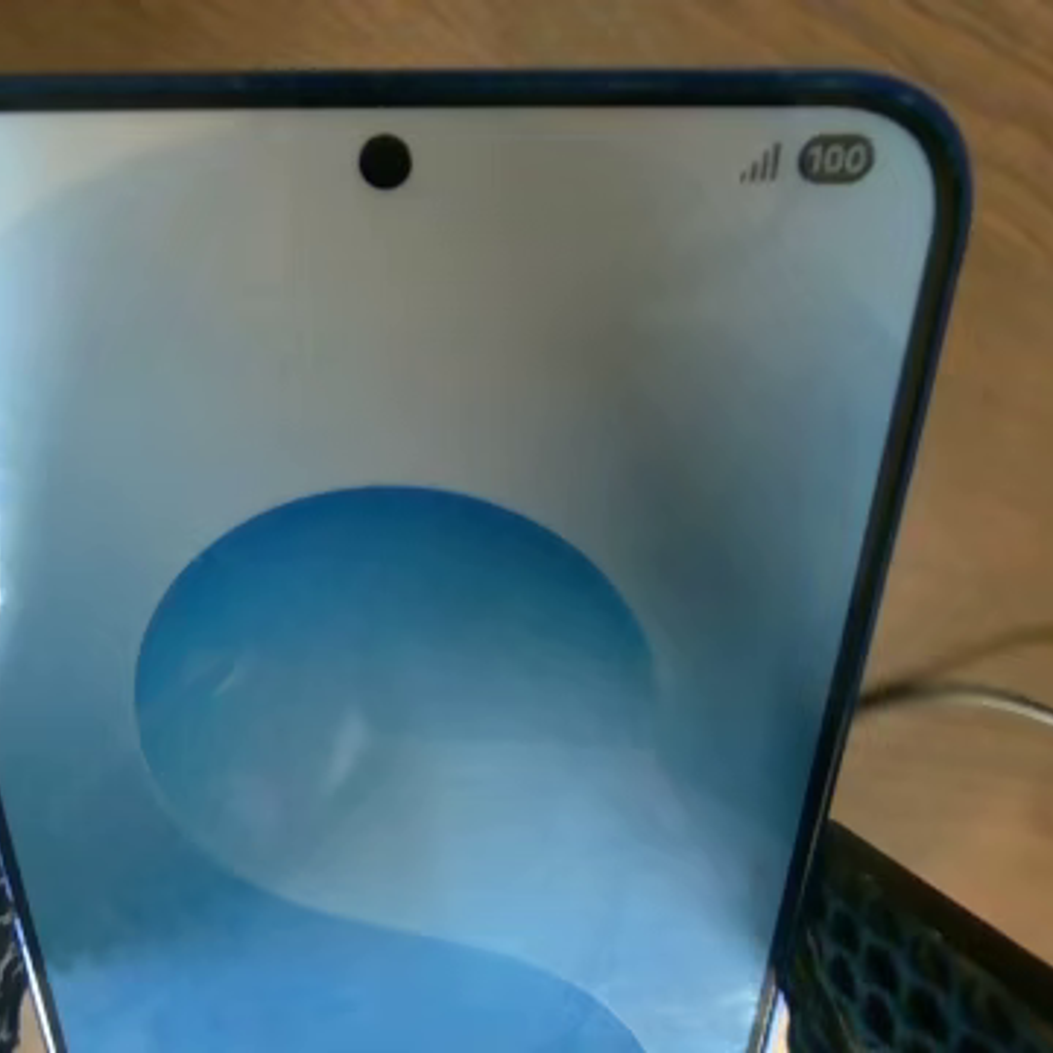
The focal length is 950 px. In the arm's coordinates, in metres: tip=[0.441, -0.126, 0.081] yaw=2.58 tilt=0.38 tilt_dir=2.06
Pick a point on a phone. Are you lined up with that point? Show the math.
Phone: at (399, 370)
Spot straight below the gripper: (414, 864)
Offset right in the image ~ 0.000 m
Offset up in the image ~ 0.053 m
Image right, in the arm's axes = (cos(yaw), sin(yaw)) = (cos(2.58), sin(2.58)) = (-0.846, 0.533)
Image up, in the arm's axes = (-sin(yaw), cos(yaw)) = (-0.533, -0.846)
Move = offset right * image right + offset up * image up = 0.000 * (-0.846, 0.533) + 0.053 * (-0.533, -0.846) = (-0.028, -0.045) m
Target = tip + move = (0.441, -0.126) + (-0.028, -0.045) = (0.413, -0.171) m
Distance to move = sqrt((-0.028)**2 + (-0.045)**2) = 0.053 m
Lined up (within 0.02 m)? 0.053 >= 0.02, so no
